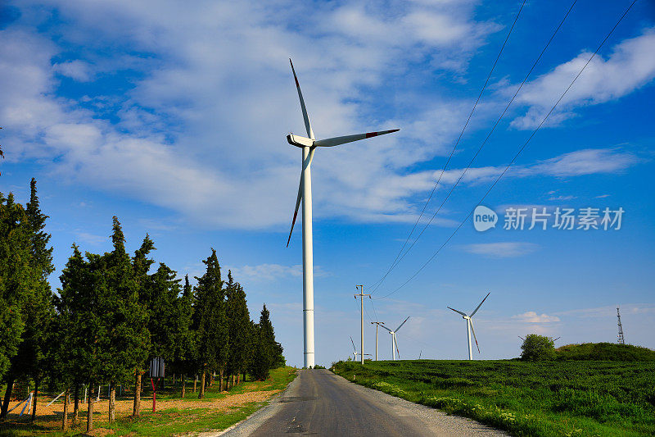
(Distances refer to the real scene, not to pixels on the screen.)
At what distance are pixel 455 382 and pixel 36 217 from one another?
66.2 metres

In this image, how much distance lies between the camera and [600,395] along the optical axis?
1257 inches

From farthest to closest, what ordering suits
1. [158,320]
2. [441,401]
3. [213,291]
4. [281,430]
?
1. [213,291]
2. [158,320]
3. [441,401]
4. [281,430]

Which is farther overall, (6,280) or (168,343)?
(168,343)

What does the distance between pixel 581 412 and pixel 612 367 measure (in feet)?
207

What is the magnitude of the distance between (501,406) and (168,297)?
93.7 ft

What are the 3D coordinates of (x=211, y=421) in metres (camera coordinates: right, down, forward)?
(-7.46, 13.08, 27.53)

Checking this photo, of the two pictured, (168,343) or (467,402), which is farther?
(168,343)

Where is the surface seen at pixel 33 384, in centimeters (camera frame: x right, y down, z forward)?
(-2801, 1578, 4078)

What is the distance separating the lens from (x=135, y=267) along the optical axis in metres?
33.8

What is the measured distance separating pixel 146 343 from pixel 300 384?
3048 centimetres

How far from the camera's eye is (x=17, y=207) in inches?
1088

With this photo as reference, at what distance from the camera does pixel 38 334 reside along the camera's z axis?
31.9 meters

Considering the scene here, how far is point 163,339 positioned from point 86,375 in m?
12.4

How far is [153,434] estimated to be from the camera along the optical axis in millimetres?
23906

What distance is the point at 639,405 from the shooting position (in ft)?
88.5

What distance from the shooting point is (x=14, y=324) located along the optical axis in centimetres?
2438

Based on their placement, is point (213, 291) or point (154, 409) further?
point (213, 291)

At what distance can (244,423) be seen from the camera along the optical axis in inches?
1017

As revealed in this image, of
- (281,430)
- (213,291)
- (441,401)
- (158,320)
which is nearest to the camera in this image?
(281,430)

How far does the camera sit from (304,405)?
112 feet

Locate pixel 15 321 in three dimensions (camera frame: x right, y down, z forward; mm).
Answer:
(-17883, 5922, 24531)

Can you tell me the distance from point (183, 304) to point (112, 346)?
16368 mm
